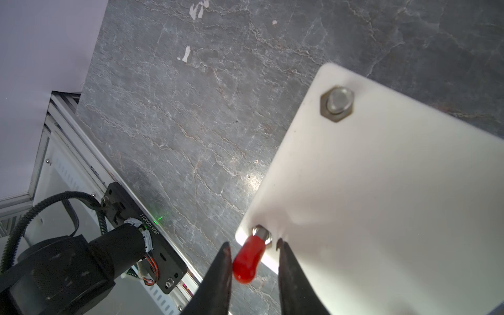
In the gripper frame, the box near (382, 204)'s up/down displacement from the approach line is 3 cm up.
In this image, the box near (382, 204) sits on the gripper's right.
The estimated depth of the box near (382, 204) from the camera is 8 cm.
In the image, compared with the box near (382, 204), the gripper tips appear lower.
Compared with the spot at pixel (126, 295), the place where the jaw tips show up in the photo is higher.
